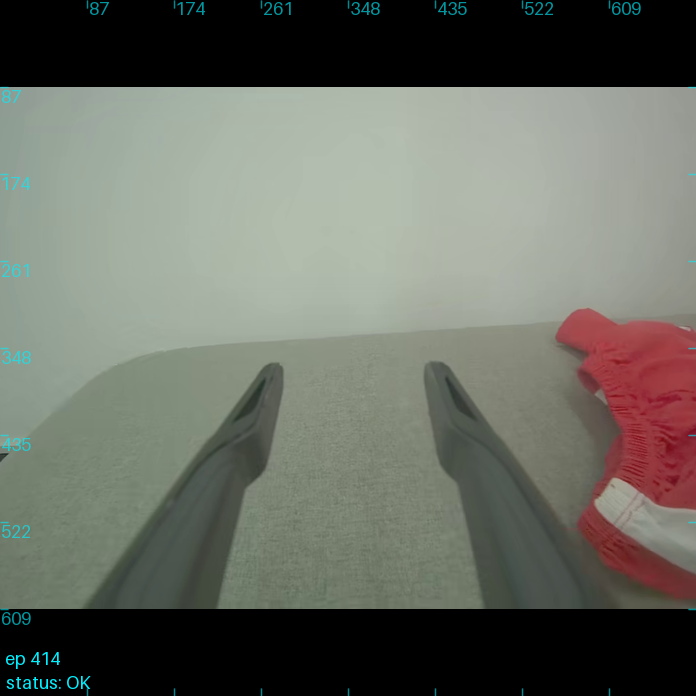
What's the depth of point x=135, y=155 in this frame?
About 52.7 cm.

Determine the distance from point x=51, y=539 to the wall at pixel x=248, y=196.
About 49.4 cm.

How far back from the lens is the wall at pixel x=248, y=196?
About 55.8 cm.

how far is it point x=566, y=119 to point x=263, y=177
About 47.6 cm.

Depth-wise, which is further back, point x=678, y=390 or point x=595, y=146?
Point x=595, y=146.

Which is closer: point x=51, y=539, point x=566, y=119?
Point x=51, y=539.

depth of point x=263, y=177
About 54.6 cm.

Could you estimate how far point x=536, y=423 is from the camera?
About 29.8 cm.

